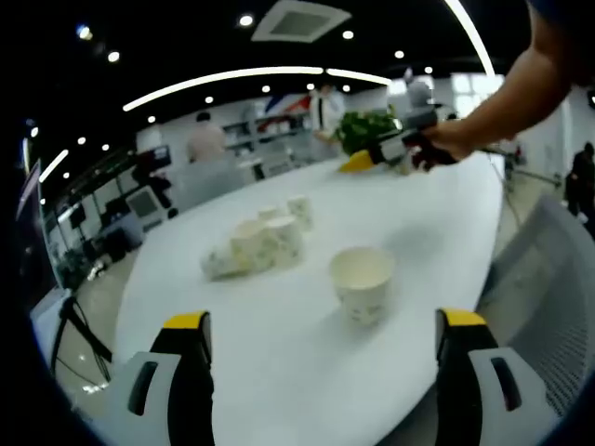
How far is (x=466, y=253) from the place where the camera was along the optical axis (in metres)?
0.289

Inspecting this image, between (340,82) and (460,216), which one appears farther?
(340,82)

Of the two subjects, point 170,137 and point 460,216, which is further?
point 170,137

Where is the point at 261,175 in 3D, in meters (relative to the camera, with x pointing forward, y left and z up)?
(2.906, 0.875, 0.827)

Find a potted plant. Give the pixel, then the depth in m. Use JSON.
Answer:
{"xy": [364, 128], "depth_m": 0.718}

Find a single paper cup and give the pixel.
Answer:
[363,283]

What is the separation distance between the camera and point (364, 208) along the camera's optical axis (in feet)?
1.772

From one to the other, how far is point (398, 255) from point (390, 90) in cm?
620.9

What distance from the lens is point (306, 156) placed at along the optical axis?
2.981m

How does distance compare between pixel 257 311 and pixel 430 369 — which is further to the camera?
pixel 257 311

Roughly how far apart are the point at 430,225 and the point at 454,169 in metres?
0.649

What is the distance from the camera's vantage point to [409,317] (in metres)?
0.215

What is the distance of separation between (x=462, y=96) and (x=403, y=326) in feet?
19.258

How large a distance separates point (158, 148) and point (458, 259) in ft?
10.987

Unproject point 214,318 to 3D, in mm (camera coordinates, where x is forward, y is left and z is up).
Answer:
(263, 167, -144)

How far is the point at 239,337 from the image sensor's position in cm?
22.8

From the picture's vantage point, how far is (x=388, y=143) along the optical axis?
26.4 centimetres

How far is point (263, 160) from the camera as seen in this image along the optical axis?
2875 mm

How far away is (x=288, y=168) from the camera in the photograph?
10.028 feet
